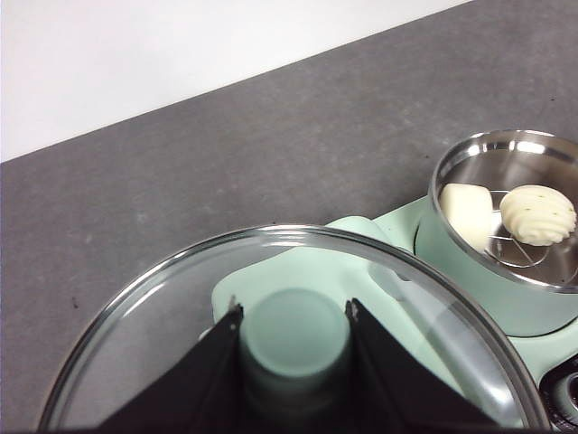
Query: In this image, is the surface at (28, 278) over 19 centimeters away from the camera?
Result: Yes
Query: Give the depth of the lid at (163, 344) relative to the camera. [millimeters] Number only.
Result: 160
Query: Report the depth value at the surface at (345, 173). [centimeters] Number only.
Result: 53.4
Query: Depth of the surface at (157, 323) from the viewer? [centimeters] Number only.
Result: 16.2
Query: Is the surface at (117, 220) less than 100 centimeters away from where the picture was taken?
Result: Yes
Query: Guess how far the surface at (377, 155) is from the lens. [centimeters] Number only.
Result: 55.1
